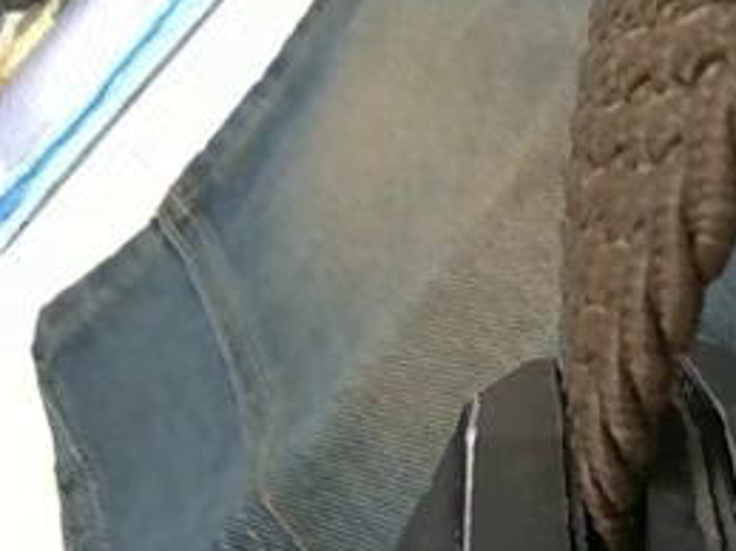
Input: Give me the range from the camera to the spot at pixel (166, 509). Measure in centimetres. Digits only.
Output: 25.8
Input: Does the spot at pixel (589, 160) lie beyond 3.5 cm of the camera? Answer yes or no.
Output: Yes
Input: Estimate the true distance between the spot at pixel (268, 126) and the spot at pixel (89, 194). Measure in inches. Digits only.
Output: 7.1
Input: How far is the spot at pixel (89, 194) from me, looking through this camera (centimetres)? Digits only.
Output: 48.8
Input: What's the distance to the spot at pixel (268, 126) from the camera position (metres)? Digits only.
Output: 0.331
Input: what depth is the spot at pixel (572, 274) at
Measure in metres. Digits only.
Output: 0.078
